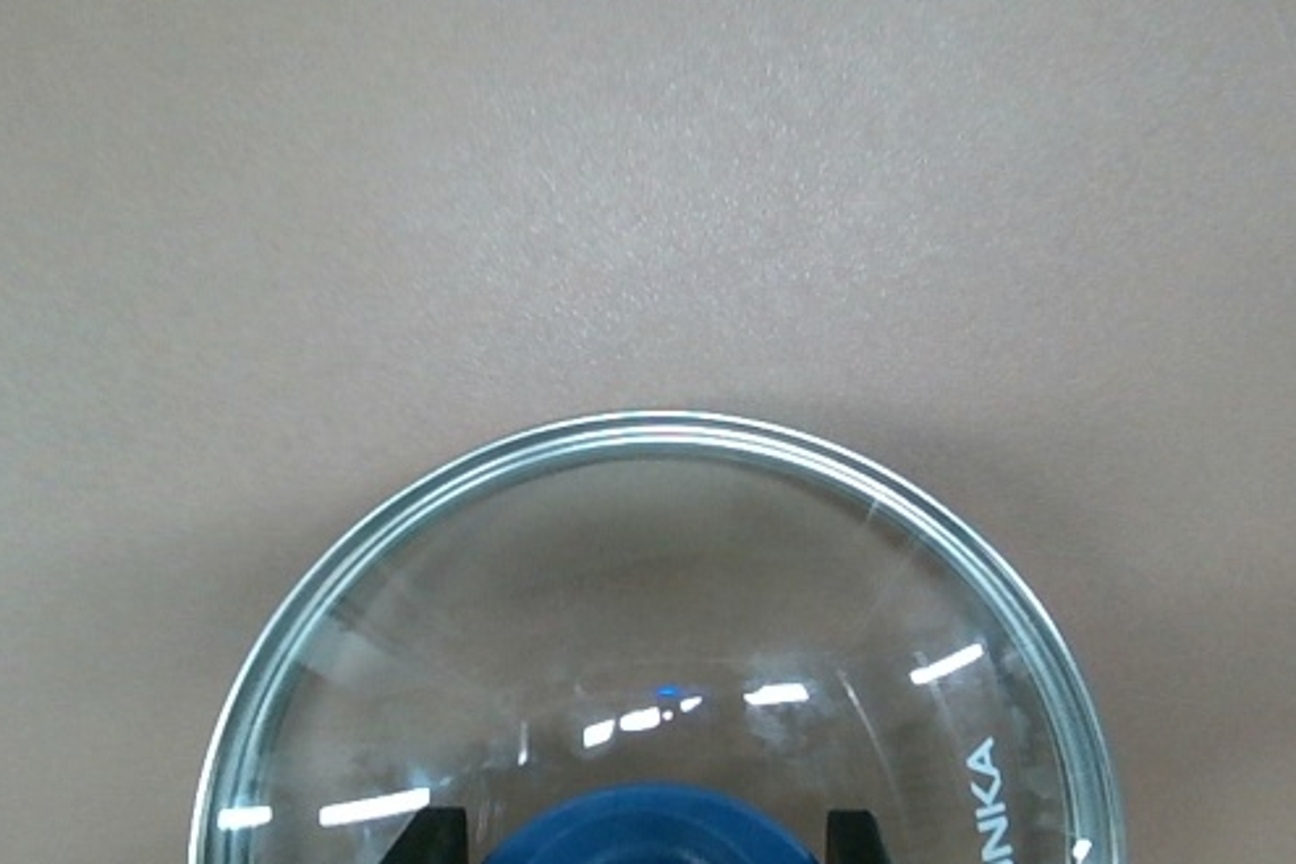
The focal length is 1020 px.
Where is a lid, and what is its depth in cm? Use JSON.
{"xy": [655, 595], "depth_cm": 20.9}
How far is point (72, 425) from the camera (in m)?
0.198
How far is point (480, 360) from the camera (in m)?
0.200
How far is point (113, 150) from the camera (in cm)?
19.4
